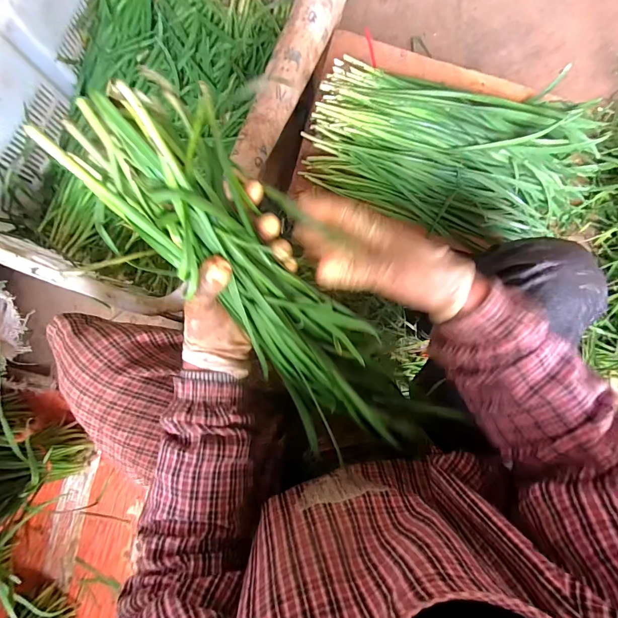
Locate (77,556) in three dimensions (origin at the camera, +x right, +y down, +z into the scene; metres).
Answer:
(-0.446, 0.477, 0.703)

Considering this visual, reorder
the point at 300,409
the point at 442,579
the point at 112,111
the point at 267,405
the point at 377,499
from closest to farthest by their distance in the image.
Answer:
the point at 442,579
the point at 112,111
the point at 377,499
the point at 300,409
the point at 267,405

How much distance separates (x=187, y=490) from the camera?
31.3 centimetres

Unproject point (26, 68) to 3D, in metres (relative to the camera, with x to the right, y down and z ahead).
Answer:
(-0.428, -0.365, 0.553)

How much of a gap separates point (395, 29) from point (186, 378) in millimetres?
936

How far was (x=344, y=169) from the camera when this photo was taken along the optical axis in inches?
22.91

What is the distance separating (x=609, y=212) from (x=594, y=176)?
92 mm

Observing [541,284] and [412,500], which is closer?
[412,500]

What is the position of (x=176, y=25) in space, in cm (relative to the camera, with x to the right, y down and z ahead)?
(-22.6, -48.5, 62.5)

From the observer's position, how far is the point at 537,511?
288 mm

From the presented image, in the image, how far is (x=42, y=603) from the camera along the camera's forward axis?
66.1 centimetres

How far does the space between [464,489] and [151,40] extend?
796 mm

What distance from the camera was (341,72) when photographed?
54.6 cm

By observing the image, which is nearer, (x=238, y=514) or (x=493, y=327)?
(x=493, y=327)

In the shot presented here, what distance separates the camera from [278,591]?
236 millimetres

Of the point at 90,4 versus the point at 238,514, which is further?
the point at 90,4

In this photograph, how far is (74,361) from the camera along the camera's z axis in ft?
1.227

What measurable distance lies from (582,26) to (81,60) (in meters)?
1.098

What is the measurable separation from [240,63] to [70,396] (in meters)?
0.588

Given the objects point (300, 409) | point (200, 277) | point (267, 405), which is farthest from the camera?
point (267, 405)

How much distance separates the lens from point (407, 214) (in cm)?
59.2

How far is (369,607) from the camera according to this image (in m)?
0.227

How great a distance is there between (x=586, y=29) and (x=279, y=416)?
3.739ft
